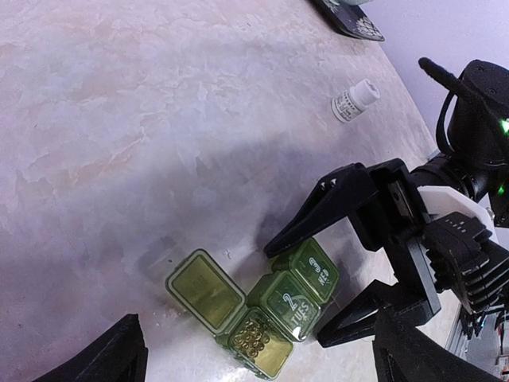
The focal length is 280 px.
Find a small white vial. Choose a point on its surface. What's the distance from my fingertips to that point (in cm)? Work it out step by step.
Where the fingertips would meet: pixel (258, 330), depth ~ 9.4 cm
Small white vial: pixel (354, 99), depth ~ 26.8 cm
Ahead = object depth - fingertip depth = 26.8 - 9.4 = 17.4 cm
Right of the fingertips ~ 10.1 cm
Down from the fingertips ~ -14.5 cm
Distance = sqrt(ahead**2 + right**2 + down**2) = sqrt(17.4**2 + 10.1**2 + (-14.5)**2) = 24.8 cm
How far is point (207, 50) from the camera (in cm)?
21.4
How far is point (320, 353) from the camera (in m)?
0.181
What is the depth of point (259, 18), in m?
0.278
